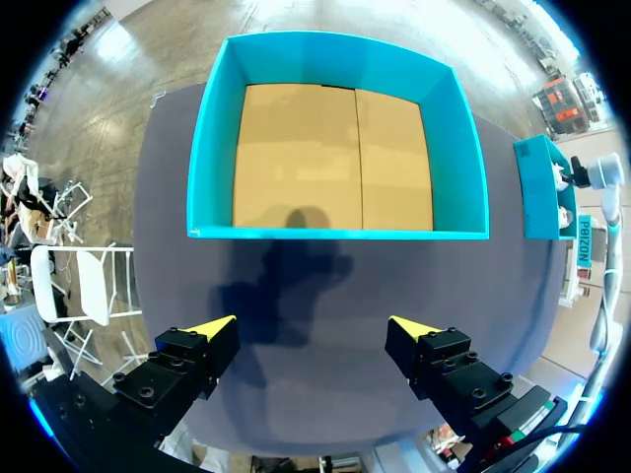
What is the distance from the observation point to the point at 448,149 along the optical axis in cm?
27.9

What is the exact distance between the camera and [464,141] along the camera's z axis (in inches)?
9.13

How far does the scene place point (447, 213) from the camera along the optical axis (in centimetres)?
30.6

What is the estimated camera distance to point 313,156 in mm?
326

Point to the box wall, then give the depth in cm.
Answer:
(336, 233), 19.5 cm

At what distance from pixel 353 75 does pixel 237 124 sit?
227 millimetres

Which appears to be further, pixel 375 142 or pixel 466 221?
pixel 375 142

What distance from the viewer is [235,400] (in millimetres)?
338

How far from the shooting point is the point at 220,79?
19.5 cm

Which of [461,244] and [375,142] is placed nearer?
[375,142]

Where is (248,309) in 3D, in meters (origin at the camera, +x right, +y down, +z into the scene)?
(-0.111, 0.117, 0.332)

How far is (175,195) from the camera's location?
31.2cm

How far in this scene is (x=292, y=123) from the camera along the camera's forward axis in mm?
319

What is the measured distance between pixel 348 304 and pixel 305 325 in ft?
0.28

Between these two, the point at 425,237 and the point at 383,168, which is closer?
the point at 425,237

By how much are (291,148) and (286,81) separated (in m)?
0.15

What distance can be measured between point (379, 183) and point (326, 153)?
0.338 ft

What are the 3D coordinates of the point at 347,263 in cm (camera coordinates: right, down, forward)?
(5.6, 3.7, 34.1)
